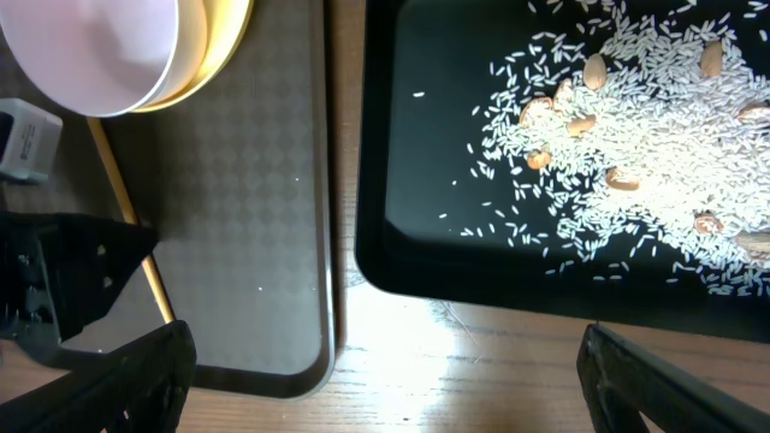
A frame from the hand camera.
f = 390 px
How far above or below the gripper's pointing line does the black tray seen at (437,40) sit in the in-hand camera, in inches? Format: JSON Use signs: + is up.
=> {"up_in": 3}
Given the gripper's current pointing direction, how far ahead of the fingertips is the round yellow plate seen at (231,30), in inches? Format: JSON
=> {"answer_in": 7}
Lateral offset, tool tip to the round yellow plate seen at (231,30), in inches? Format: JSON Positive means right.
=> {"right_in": -4}
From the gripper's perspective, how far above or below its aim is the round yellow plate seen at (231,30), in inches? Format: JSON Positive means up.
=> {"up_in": 3}
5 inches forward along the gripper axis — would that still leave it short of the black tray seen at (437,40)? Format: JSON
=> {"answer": true}
